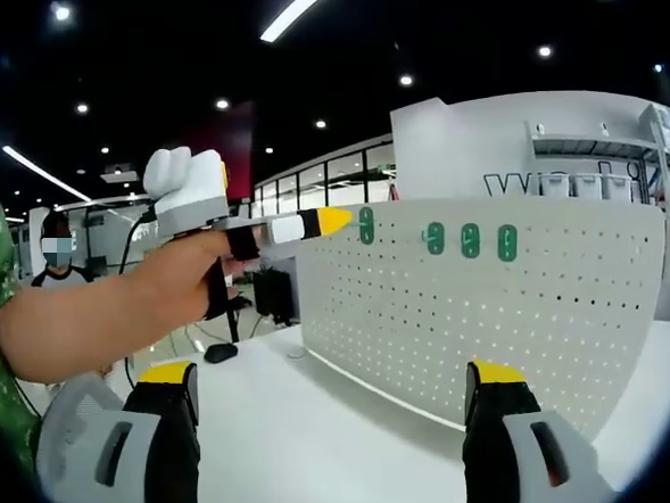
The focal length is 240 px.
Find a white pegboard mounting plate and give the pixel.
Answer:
(555,314)

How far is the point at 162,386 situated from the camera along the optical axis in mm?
67

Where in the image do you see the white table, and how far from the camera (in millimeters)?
(305,439), 305 millimeters

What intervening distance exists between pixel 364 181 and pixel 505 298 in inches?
161.35

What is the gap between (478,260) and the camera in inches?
10.61

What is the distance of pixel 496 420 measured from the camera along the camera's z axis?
51 millimetres

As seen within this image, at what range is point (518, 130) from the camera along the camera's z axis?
1756 mm

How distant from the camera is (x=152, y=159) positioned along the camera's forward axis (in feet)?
0.475

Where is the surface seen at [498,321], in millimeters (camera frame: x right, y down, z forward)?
(213, 90, 250)

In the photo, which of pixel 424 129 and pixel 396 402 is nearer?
pixel 396 402

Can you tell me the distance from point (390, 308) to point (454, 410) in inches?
8.48

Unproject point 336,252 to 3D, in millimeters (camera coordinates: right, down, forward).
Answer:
(2, 1, 481)

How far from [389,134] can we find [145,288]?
4146 millimetres

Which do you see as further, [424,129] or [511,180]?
[424,129]

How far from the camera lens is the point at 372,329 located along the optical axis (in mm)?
427

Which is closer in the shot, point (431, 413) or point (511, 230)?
point (511, 230)

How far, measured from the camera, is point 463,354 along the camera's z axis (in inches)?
11.41

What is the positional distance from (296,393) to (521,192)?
2.662m

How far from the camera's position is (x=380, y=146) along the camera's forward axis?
12.352ft
